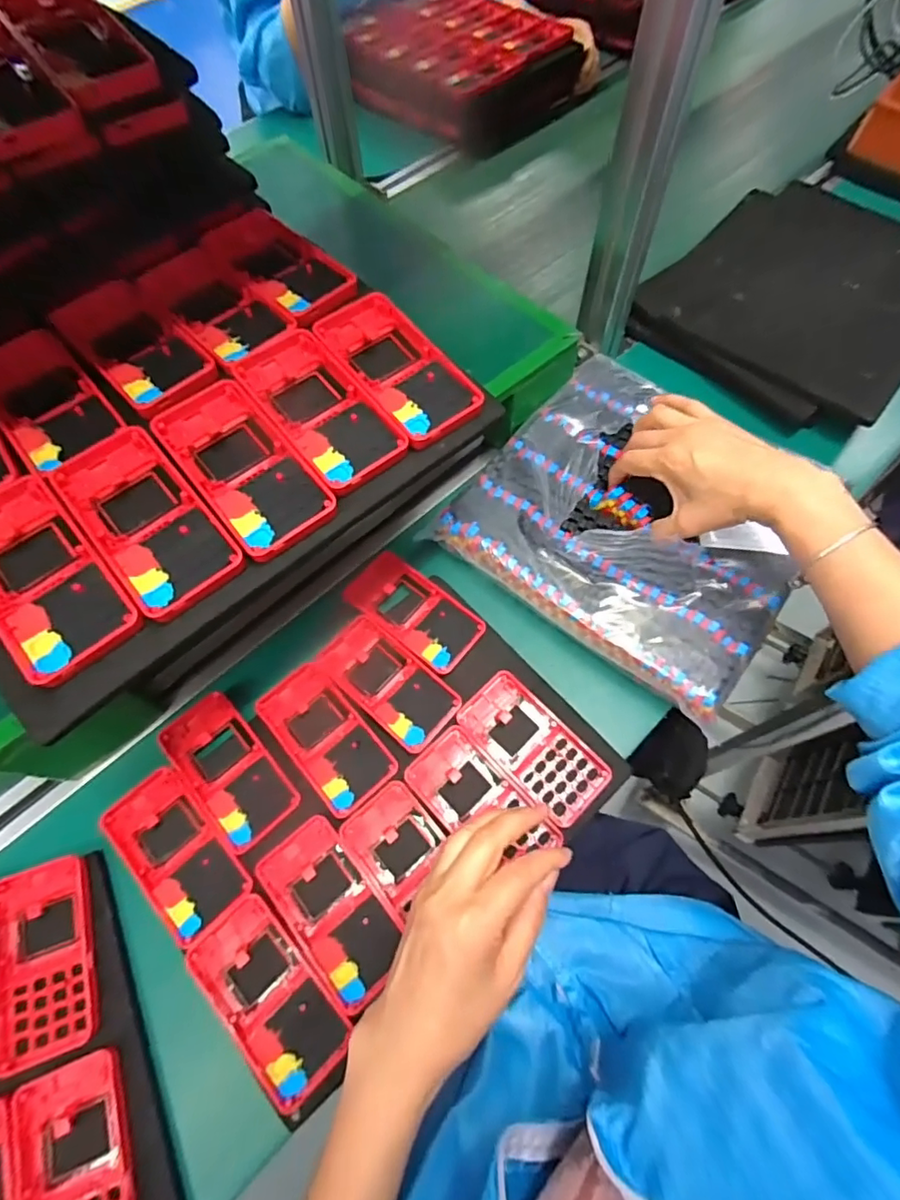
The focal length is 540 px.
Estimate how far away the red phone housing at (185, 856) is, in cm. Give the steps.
Edge pixels: (132, 789), (219, 917)
Real size ≈ 11.8 cm
Size in pixels = √((219 − 132)² + (917 − 789)²) = 155 px
Depth = focal length × real size / size in pixels = 540 × 11.8 / 155 = 41.1 cm
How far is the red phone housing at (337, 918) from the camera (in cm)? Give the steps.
Edge pixels: (284, 840), (382, 986)
Real size ≈ 12.8 cm
Size in pixels = √((382 − 284)² + (986 − 840)²) = 176 px
Depth = focal length × real size / size in pixels = 540 × 12.8 / 176 = 39.3 cm
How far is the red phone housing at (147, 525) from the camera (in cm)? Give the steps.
Edge pixels: (96, 447), (203, 597)
Real size ≈ 11.1 cm
Size in pixels = √((203 − 96)² + (597 − 447)²) = 184 px
Depth = focal length × real size / size in pixels = 540 × 11.1 / 184 = 32.6 cm
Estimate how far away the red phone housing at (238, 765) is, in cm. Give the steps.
Edge pixels: (186, 711), (273, 830)
Real size ≈ 11.9 cm
Size in pixels = √((273 − 186)² + (830 − 711)²) = 147 px
Depth = focal length × real size / size in pixels = 540 × 11.9 / 147 = 43.7 cm
